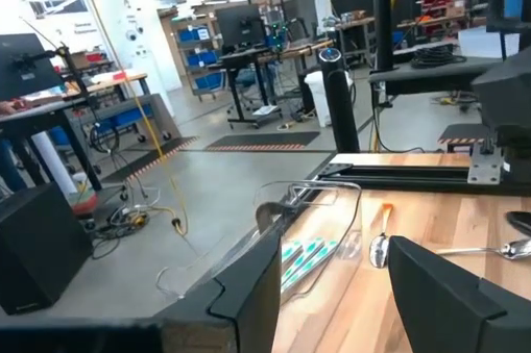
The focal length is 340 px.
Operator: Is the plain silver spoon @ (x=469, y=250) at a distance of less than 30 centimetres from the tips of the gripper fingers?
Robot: no
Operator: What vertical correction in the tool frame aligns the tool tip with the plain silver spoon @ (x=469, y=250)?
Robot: 17.8 centimetres down
